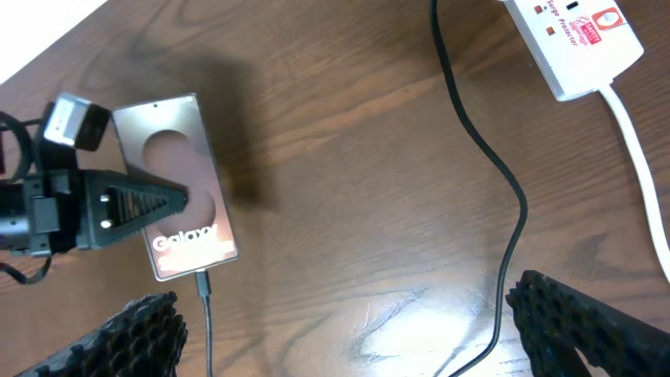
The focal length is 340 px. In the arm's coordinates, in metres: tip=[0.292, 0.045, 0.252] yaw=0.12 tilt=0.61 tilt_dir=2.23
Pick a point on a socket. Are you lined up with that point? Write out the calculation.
Socket: pixel (571, 37)
Going straight down, the gripper lands at: (421, 244)
Offset right in the image ~ 0.127 m
Offset up in the image ~ 0.178 m
Image right, in the arm's axes = (cos(yaw), sin(yaw)) = (cos(0.12), sin(0.12)) = (0.993, 0.120)
Image up, in the arm's axes = (-sin(yaw), cos(yaw)) = (-0.120, 0.993)
Move = offset right * image right + offset up * image up = 0.127 * (0.993, 0.120) + 0.178 * (-0.120, 0.993) = (0.105, 0.192) m
Target = tip + move = (0.292, 0.045) + (0.105, 0.192) = (0.397, 0.237) m
Length of the move = sqrt(0.105**2 + 0.192**2) = 0.219 m
Lined up (within 0.02 m)? 0.219 >= 0.02, so no
